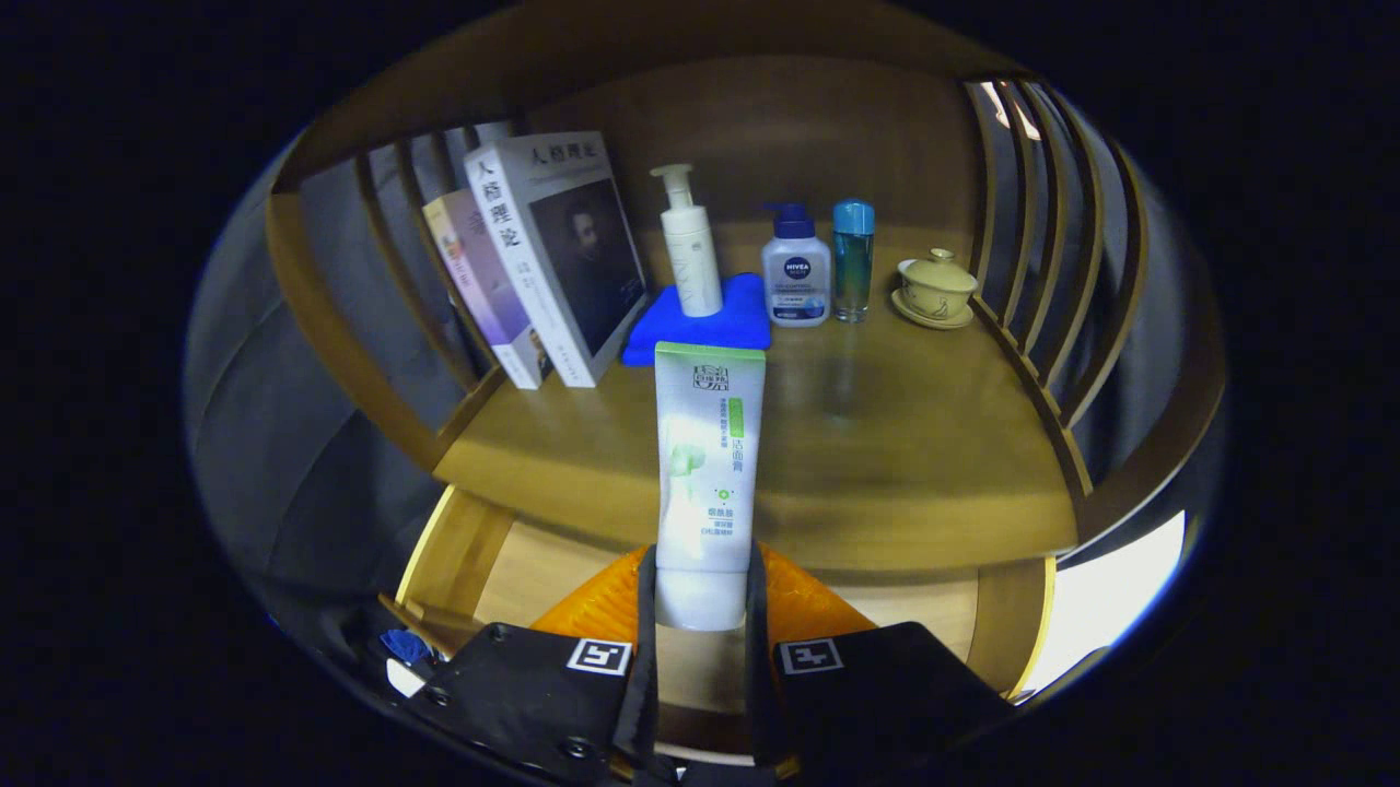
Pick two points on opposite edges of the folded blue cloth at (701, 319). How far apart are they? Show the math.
True size: about 12.7 cm
Opposite edges: (633, 329), (766, 310)
Size in pixels = sqrt((766 - 633)^2 + (329 - 310)^2) = 134 px
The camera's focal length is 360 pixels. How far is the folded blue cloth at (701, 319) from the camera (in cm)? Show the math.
Distance from the camera = focal length * true size / size in pixels = 360 * 12.7 / 134 = 34.1 cm
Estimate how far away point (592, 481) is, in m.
0.236
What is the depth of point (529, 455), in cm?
26.3
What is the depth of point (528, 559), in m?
0.314
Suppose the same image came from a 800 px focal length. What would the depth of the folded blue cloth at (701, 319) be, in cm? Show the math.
Distance from the camera = focal length * true size / size in pixels = 800 * 12.7 / 134 = 75.8 cm
